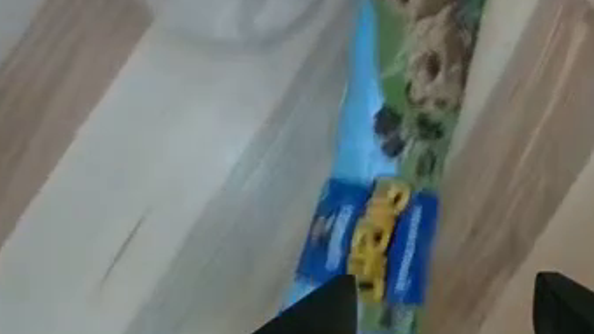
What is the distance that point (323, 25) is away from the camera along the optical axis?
0.17 meters

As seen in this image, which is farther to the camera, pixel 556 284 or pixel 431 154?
pixel 431 154

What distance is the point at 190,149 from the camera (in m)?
0.17

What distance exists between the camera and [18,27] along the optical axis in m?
0.18

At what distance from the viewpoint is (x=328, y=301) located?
0.297 feet

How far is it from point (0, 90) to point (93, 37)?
0.03 metres

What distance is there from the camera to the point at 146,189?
17.3cm

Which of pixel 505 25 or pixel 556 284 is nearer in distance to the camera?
pixel 556 284

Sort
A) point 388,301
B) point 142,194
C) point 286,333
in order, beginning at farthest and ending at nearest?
point 142,194 > point 388,301 > point 286,333

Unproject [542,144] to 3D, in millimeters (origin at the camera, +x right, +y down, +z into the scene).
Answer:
(74, -7, 162)

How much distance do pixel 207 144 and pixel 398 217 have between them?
0.06 m

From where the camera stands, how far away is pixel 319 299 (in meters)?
0.09

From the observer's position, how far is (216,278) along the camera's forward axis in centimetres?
16.8

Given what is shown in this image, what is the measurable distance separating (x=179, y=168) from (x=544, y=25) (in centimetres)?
11.7

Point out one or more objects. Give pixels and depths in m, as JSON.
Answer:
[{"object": "blue-green bar", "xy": [398, 146], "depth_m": 0.150}]

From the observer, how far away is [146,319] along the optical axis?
17.0 centimetres

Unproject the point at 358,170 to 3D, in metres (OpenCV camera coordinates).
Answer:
(0.017, 0.001, 0.152)
